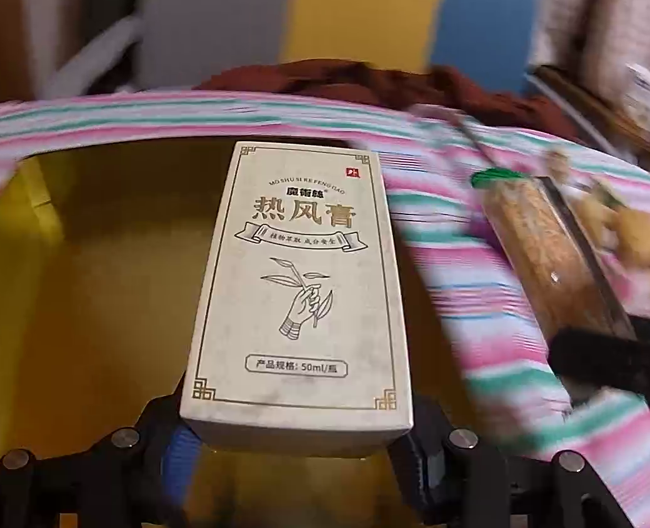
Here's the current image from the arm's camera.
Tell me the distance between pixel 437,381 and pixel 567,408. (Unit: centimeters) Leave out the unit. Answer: 13.5
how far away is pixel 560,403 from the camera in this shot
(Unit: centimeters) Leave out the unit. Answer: 22.4
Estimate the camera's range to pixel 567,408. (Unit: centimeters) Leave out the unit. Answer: 22.4
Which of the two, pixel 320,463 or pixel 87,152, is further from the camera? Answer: pixel 87,152
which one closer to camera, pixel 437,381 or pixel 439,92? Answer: pixel 437,381
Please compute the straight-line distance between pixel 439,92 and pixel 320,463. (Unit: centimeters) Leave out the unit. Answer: 83.8
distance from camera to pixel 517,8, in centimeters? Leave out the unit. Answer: 85.8
